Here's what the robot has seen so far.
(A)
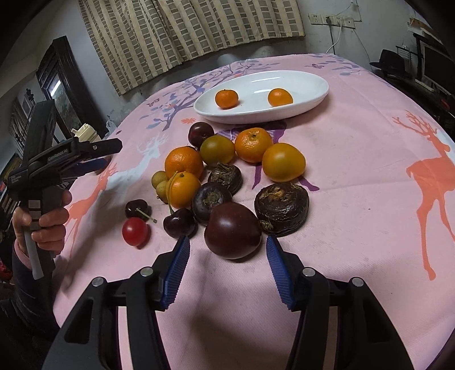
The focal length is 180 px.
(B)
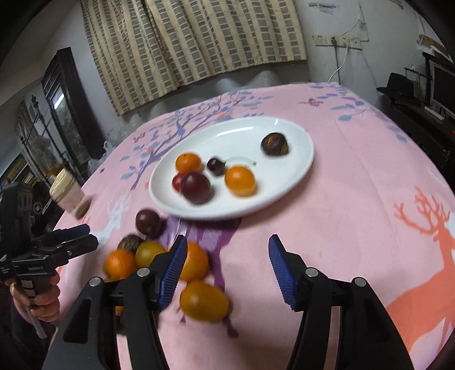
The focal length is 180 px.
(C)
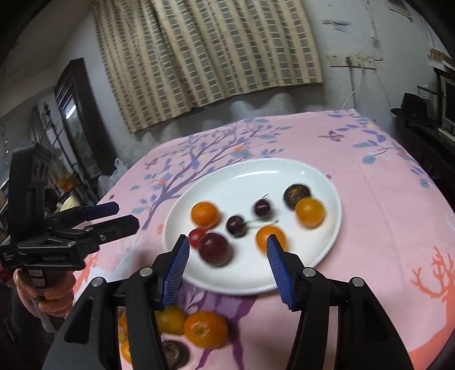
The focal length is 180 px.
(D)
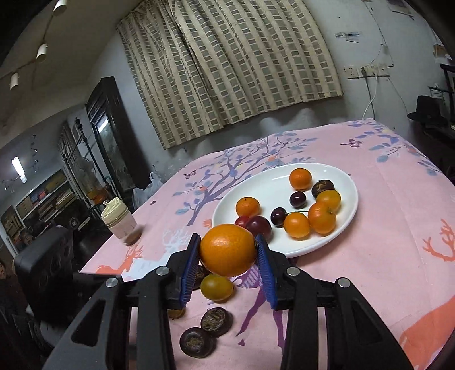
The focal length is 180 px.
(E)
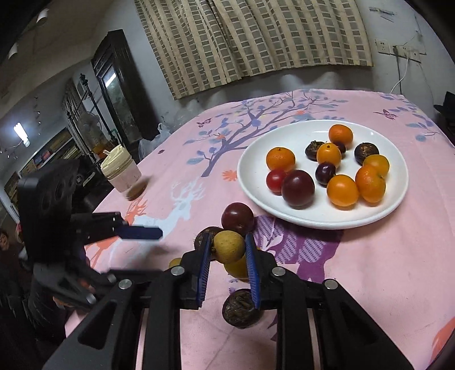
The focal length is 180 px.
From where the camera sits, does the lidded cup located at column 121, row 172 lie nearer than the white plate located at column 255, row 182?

no

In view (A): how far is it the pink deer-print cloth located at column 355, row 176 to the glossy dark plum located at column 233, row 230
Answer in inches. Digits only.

5.1

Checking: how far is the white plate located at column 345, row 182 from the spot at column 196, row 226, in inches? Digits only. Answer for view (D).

12.1

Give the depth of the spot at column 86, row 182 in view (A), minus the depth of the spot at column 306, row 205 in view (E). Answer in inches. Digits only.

6.2

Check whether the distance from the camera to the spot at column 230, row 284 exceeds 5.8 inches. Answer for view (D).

yes

